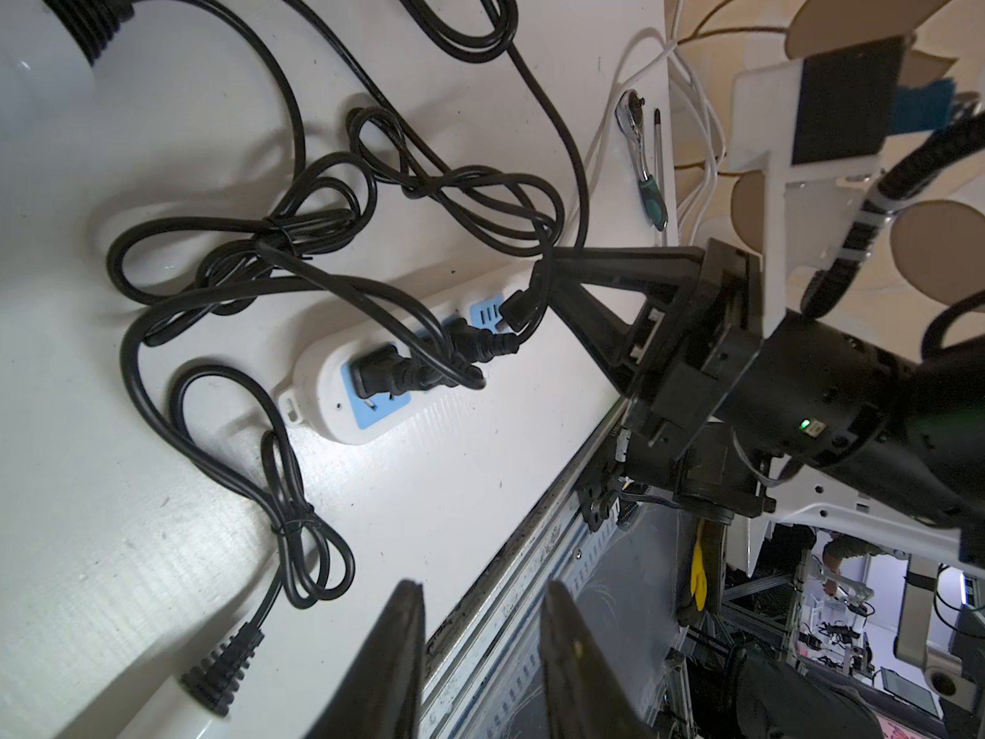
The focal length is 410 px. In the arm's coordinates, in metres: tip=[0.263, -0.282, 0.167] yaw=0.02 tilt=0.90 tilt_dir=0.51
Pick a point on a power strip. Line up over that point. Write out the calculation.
Power strip: pixel (322, 401)
Where the gripper would land: (247, 464)
Gap right in the picture ≈ 0.024 m
Gap up in the picture ≈ 0.028 m
Picture right, in the arm's axes = (cos(yaw), sin(yaw)) = (cos(0.02), sin(0.02)) = (1.000, 0.020)
Picture up, in the arm's axes = (-sin(yaw), cos(yaw)) = (-0.020, 1.000)
Move = gap right × picture right + gap up × picture up = 0.024 × (1.000, 0.020) + 0.028 × (-0.020, 1.000) = (0.023, 0.028) m
Goal = tip + move = (0.263, -0.282) + (0.023, 0.028) = (0.286, -0.254) m
Distance to move = √(0.023² + 0.028²) = 0.036 m
Lined up before moving (within 0.02 m)? 0.036 ≥ 0.02, so no
